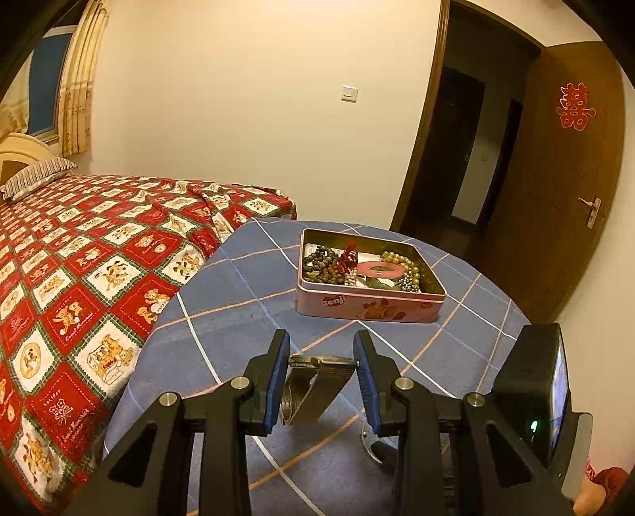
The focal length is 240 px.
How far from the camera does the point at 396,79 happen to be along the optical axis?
1.041m

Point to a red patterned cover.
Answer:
(79, 270)

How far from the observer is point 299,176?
4.828 feet

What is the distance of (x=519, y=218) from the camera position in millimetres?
1172

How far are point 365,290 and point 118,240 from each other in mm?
425

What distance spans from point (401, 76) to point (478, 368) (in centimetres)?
151.5

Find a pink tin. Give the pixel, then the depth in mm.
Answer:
[369,306], 292 mm

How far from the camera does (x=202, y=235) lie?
0.402m

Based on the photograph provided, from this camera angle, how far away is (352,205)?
60.07 inches

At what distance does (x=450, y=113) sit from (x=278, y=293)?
3210 millimetres

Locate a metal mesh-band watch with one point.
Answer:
[317, 381]

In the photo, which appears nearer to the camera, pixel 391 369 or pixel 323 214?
pixel 391 369

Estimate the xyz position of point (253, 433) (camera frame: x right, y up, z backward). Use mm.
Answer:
(-22, -52, -65)

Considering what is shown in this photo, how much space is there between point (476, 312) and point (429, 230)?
287.0 cm

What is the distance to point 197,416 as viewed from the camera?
0.063 meters

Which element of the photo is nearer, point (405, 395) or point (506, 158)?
point (405, 395)

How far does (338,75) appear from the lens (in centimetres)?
109.0

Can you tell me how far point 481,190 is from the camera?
2.657 m

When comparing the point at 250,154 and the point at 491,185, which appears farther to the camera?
the point at 491,185

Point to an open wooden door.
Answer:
(571, 179)

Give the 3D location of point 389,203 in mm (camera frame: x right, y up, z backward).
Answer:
(443, 450, -1477)
